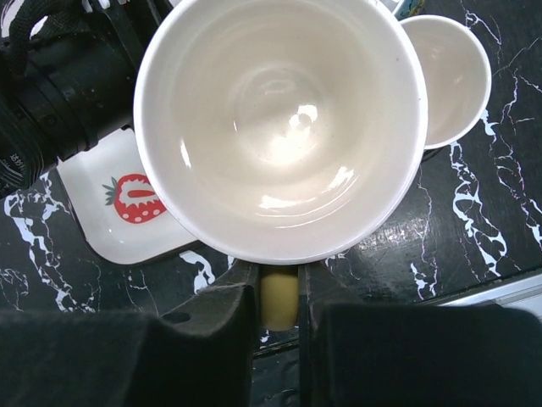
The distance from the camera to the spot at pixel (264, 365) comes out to 359 millimeters.
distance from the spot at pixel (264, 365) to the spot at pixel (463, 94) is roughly 295 millimeters
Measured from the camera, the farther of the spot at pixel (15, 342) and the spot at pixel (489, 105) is the spot at pixel (489, 105).
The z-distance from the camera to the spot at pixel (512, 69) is 306 millimeters.
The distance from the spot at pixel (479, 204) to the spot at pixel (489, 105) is 89 millimeters.
